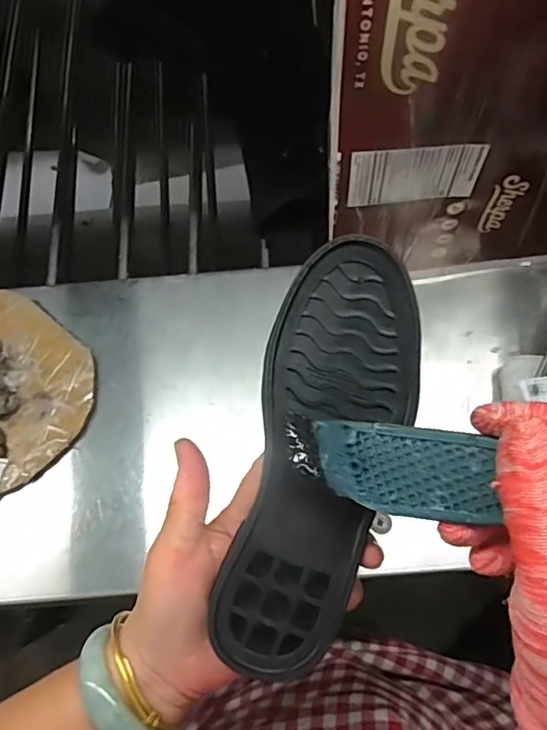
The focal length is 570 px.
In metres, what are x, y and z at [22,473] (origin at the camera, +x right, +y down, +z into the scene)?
(-0.177, 0.076, 0.403)

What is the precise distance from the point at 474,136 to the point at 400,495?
0.703ft

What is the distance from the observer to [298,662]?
0.264 m

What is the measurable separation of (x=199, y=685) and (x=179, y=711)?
1.9cm

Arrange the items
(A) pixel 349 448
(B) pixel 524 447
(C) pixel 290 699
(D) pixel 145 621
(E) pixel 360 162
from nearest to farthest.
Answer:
(B) pixel 524 447 → (A) pixel 349 448 → (D) pixel 145 621 → (E) pixel 360 162 → (C) pixel 290 699

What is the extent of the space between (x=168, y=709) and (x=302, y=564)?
0.103m

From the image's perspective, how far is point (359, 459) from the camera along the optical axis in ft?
0.800

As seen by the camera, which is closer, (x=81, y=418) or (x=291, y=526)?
(x=291, y=526)

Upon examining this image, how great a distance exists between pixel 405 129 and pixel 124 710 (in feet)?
1.098

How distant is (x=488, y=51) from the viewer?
283 millimetres

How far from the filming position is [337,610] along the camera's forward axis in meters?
0.264

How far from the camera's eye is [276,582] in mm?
264

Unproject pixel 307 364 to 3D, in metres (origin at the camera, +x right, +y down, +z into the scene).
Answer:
(0.017, 0.000, 0.279)

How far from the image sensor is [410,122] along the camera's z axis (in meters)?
0.317

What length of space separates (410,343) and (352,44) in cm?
14.5

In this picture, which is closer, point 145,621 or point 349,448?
point 349,448

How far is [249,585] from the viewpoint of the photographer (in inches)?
10.32

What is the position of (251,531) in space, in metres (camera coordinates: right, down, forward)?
(-0.010, 0.076, 0.261)

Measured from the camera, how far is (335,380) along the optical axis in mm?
281

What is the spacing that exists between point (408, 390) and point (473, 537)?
85 mm

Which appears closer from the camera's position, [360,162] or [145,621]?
[145,621]

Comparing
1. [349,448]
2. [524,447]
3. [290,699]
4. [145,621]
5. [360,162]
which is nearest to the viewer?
[524,447]

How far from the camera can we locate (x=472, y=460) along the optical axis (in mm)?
216
